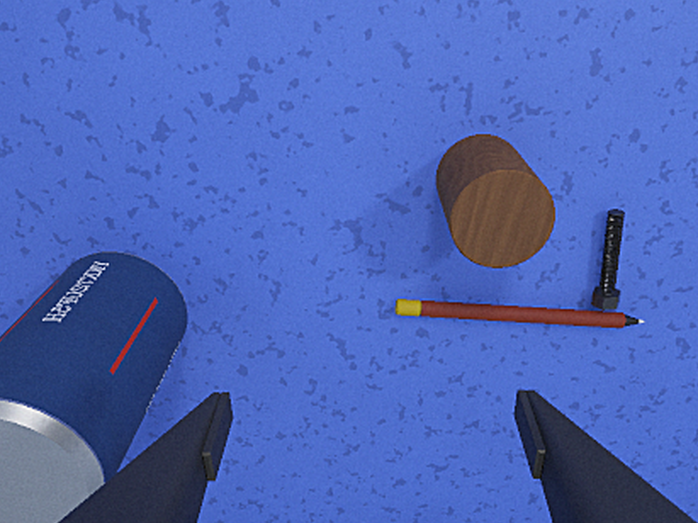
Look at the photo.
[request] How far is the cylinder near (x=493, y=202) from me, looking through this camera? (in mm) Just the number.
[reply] 234
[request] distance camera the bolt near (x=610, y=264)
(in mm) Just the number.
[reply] 295
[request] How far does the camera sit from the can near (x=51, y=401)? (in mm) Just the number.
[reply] 209
